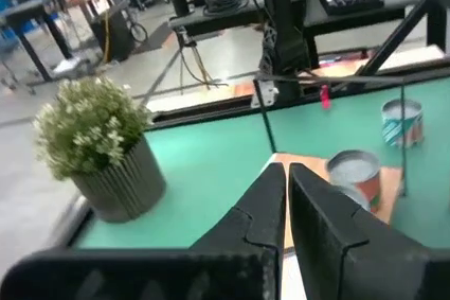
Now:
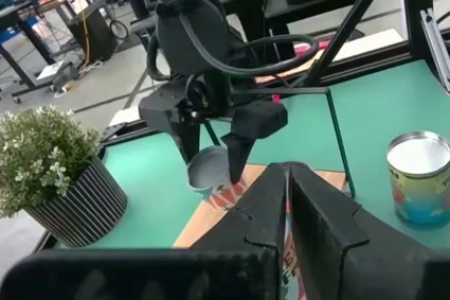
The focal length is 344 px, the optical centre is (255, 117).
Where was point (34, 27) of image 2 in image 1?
[57, 21]
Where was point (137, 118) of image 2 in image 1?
[173, 108]
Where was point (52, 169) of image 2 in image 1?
[110, 136]
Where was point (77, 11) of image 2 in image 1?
[100, 10]
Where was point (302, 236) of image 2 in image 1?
on the gripper
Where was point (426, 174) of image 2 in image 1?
out of view
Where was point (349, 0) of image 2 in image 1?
[389, 16]
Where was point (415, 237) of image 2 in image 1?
out of view
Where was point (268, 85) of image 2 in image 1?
[310, 87]
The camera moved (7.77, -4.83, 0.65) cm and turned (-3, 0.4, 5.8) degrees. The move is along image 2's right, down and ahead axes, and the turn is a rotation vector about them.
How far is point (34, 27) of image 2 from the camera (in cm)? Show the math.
In image 1: (57, 21)
Lens distortion: small
Without the rotation = (57, 21) rotated by (3, -0.4, -5.8) degrees = (41, 22)
Disparity in x = 41 - 34 = 7 px, too small to triangulate
Depth by eye ≈ 452.0 cm
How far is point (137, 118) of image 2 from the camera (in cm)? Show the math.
In image 1: (173, 108)
Lens distortion: small
Without the rotation = (173, 108) rotated by (3, -0.4, -5.8) degrees = (169, 98)
Disparity in x = 169 - 137 = 32 px
Pixels from centre = 169 - 255 = -86 px
Depth = (focal length × move right - pixels from centre × move ahead) / disparity = (344 × 7.77 - (-86) × 0.65) / 32 = (2672.88 - (-55.9)) / 32 = 2728.78 / 32 = 85.3 cm
